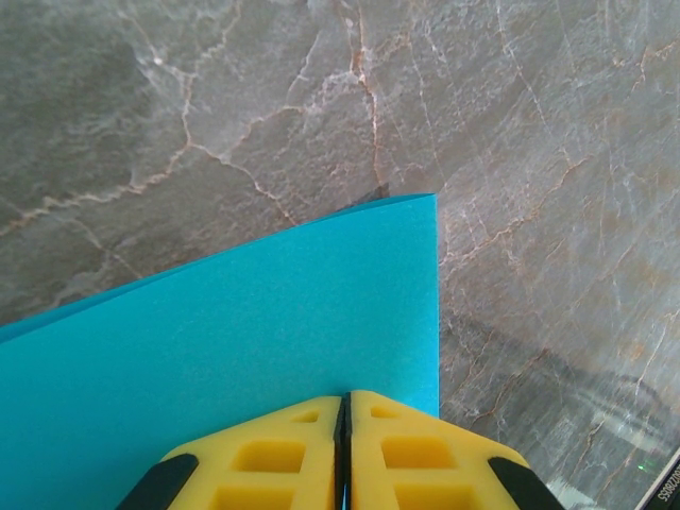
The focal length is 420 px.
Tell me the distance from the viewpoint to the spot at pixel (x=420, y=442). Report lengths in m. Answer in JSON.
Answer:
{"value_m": 0.070}
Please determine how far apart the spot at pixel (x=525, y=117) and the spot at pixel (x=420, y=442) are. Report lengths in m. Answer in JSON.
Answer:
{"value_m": 0.080}
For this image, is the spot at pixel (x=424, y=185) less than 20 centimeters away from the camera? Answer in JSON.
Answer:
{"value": true}
